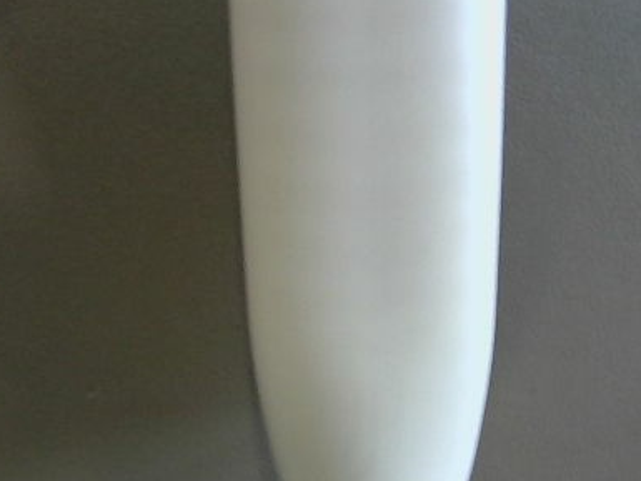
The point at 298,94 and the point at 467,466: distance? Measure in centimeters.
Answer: 6.1 cm
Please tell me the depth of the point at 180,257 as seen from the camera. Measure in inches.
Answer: 7.2 in
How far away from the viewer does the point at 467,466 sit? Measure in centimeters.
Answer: 11.7 cm
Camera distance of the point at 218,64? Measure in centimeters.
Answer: 17.4 cm
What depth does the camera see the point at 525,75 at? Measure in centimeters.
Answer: 17.8 cm
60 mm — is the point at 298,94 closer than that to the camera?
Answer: no
